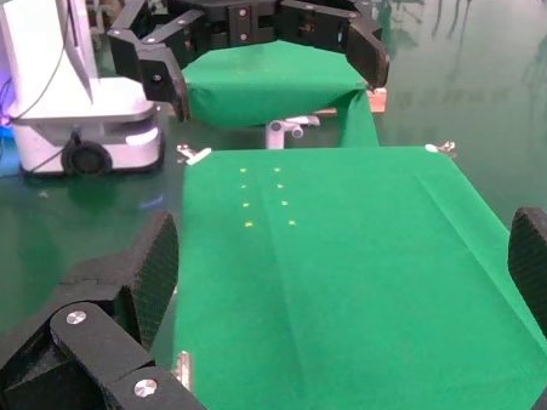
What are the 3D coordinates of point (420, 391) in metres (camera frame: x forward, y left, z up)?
(0.621, -0.175, -0.221)

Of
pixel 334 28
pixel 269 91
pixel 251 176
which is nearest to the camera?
pixel 334 28

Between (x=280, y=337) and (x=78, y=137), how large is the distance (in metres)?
1.46

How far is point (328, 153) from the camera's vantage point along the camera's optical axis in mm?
1101

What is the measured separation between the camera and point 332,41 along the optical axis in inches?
12.25

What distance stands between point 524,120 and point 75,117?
6.313 ft

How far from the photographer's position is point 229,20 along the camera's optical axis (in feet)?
1.00

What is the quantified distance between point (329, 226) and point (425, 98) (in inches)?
75.68

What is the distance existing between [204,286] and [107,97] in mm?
1410

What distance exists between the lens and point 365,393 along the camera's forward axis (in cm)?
62.3

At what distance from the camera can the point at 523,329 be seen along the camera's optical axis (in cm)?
69.1

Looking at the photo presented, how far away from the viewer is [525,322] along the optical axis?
69.9 centimetres

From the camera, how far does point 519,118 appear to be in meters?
2.40

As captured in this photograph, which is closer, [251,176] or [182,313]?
[182,313]

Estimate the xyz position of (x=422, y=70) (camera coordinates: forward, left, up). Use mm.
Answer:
(2899, -839, 753)

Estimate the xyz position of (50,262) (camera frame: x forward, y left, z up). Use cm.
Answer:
(157.7, 64.1, -16.5)

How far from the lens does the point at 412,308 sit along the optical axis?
732 millimetres

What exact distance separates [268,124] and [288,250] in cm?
78.7

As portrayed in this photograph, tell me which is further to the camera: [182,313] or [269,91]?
[269,91]

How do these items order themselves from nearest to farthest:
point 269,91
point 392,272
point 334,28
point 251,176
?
point 334,28
point 392,272
point 251,176
point 269,91

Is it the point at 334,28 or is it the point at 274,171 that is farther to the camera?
the point at 274,171

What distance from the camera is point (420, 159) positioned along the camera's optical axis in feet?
3.51

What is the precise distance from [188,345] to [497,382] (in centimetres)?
38.8
